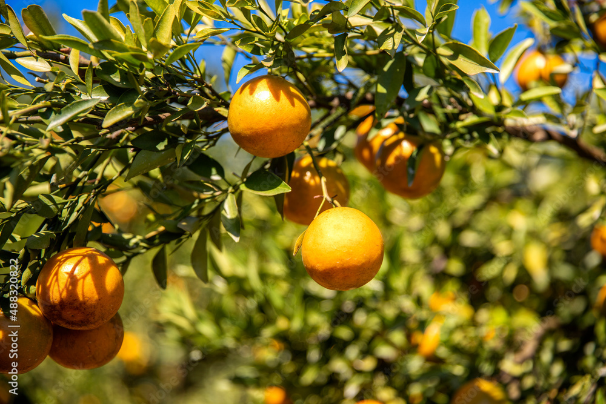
From the viewpoint, the point at (x=550, y=134) is farther than the dark green leaf @ (x=265, y=183) by approximately 19 cm.
As for the green leaf @ (x=389, y=83) and the orange @ (x=79, y=288), the farther away is the green leaf.
The distance from the camera to the point at (x=91, y=288) is 45 cm.
The point at (x=310, y=197) appears at a camera distance of 53 cm.
In this image, the depth of the point at (x=436, y=114) is roughly 61 cm.
